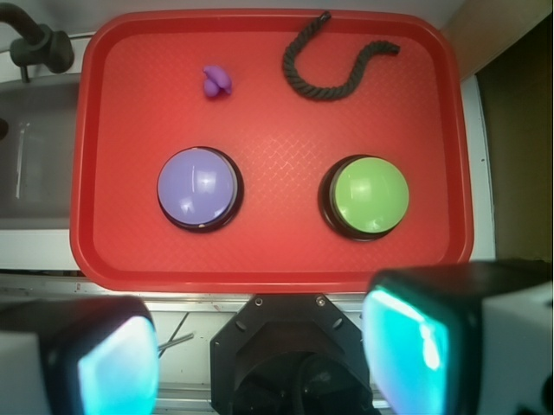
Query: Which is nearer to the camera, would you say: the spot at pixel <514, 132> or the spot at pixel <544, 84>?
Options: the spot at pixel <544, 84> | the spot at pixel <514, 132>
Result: the spot at pixel <544, 84>
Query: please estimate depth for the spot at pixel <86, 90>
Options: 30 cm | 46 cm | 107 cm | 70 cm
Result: 30 cm
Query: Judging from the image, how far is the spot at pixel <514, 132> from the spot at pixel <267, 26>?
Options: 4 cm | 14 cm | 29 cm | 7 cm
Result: 29 cm
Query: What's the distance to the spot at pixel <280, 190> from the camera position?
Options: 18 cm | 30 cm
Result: 30 cm
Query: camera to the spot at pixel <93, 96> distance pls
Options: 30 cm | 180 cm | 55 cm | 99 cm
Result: 30 cm
